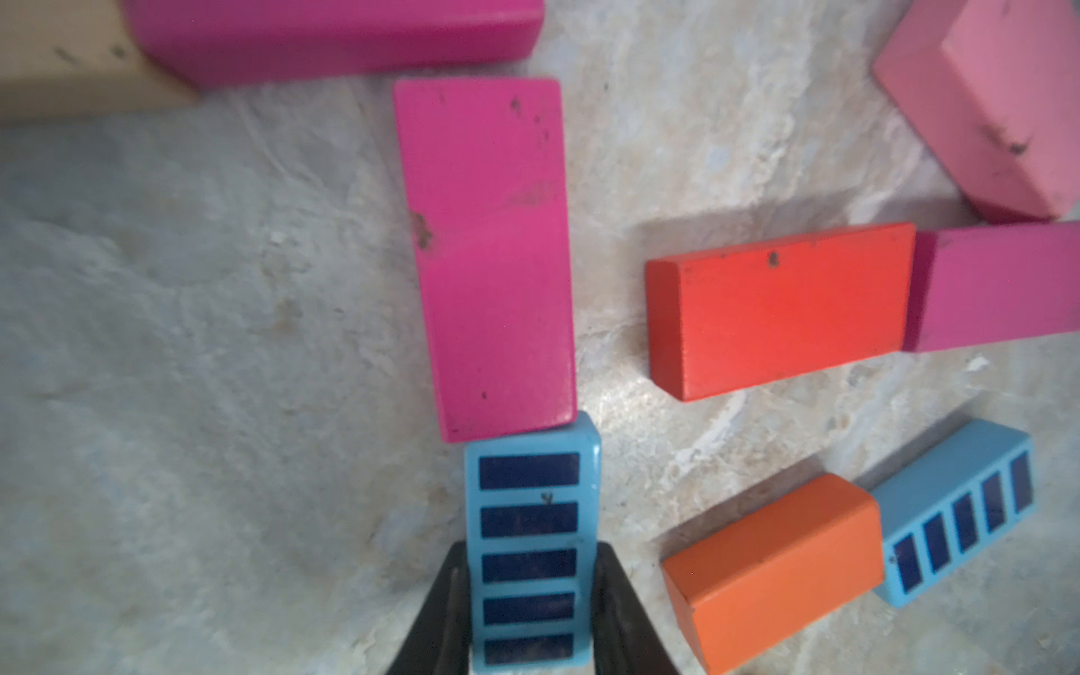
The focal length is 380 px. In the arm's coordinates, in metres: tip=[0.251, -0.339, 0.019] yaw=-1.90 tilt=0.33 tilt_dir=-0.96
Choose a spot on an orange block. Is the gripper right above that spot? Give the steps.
Orange block: pixel (755, 582)
Spot straight below the gripper: (532, 557)
Offset right in the picture ≈ 0.060 m
Offset up in the picture ≈ -0.011 m
Picture right, in the arm's axes = (cos(yaw), sin(yaw)) = (cos(-1.90), sin(-1.90)) = (-0.323, -0.946)
Picture up, in the arm's axes = (-sin(yaw), cos(yaw)) = (0.946, -0.323)
Move = offset right × picture right + offset up × picture up = 0.060 × (-0.323, -0.946) + (-0.011) × (0.946, -0.323) = (-0.030, -0.053) m
Goal = tip + move = (0.251, -0.339) + (-0.030, -0.053) = (0.221, -0.392) m
Length of the move = √((-0.030)² + (-0.053)²) = 0.061 m
Lined up (within 0.02 m)? 0.061 ≥ 0.02, so no
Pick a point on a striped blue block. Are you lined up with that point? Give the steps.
Striped blue block: pixel (962, 495)
Spot straight below the gripper: (532, 557)
Offset right in the picture ≈ 0.131 m
Offset up in the picture ≈ 0.003 m
Picture right, in the arm's axes = (cos(yaw), sin(yaw)) = (cos(-1.90), sin(-1.90)) = (-0.323, -0.946)
Picture up, in the arm's axes = (-sin(yaw), cos(yaw)) = (0.946, -0.323)
Move = offset right × picture right + offset up × picture up = 0.131 × (-0.323, -0.946) + 0.003 × (0.946, -0.323) = (-0.039, -0.125) m
Goal = tip + move = (0.251, -0.339) + (-0.039, -0.125) = (0.212, -0.464) m
Length of the move = √((-0.039)² + (-0.125)²) = 0.131 m
Lined up (within 0.02 m)? 0.131 ≥ 0.02, so no
